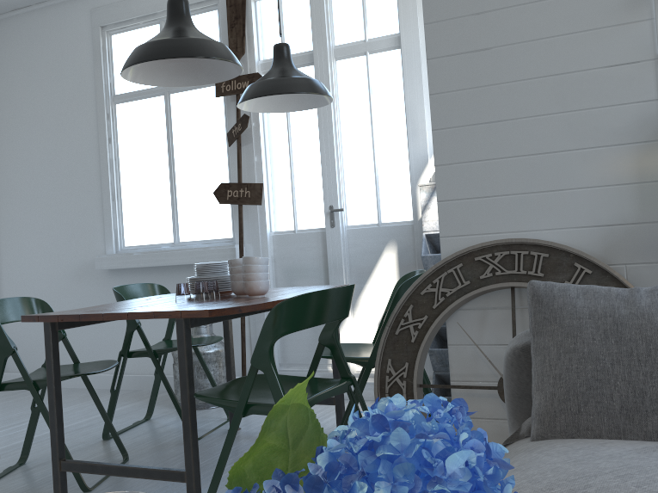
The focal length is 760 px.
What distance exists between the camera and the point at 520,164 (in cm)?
303

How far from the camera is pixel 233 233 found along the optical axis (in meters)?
6.35

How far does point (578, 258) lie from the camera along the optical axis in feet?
9.43

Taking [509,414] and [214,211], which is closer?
[509,414]

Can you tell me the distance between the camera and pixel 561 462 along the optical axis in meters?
2.06

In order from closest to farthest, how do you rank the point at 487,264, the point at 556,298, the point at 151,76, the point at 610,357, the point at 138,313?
the point at 610,357 → the point at 556,298 → the point at 487,264 → the point at 138,313 → the point at 151,76

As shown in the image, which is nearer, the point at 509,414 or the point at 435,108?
the point at 509,414

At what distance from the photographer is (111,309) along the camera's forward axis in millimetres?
3759

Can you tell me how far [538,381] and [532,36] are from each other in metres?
1.38

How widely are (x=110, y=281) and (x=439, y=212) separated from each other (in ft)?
14.7

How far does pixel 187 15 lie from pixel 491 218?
2.01 meters

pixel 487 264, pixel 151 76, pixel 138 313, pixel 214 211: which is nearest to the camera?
pixel 487 264

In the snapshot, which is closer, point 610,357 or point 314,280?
point 610,357

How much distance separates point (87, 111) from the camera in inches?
274

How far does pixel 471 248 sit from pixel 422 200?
1.94 metres

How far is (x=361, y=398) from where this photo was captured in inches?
133

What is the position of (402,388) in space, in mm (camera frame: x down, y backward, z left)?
(572, -3110, -294)

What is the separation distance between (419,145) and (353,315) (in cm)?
140

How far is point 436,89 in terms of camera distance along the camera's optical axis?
3160 millimetres

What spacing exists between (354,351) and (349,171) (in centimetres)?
208

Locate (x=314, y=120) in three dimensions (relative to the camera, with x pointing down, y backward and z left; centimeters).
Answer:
(-100, -606, 12)

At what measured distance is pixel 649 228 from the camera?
2.84 meters

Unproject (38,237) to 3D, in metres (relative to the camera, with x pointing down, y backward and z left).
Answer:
(-0.09, -7.25, 2.81)
